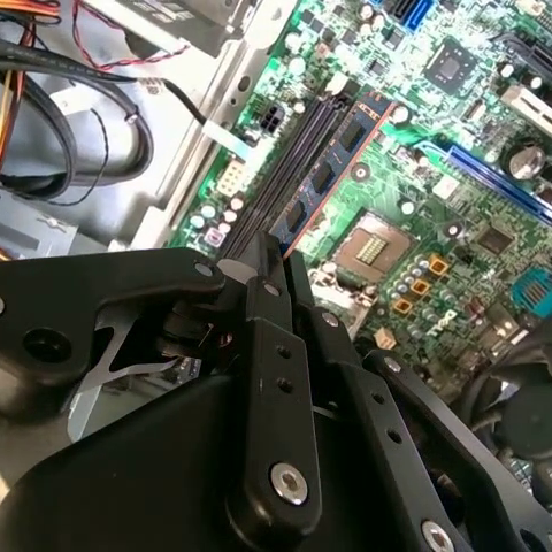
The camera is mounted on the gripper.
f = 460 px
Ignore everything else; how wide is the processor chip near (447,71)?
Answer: 2.3 cm
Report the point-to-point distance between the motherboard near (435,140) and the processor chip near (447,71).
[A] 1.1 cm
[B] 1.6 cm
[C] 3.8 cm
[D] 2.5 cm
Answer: [C] 3.8 cm
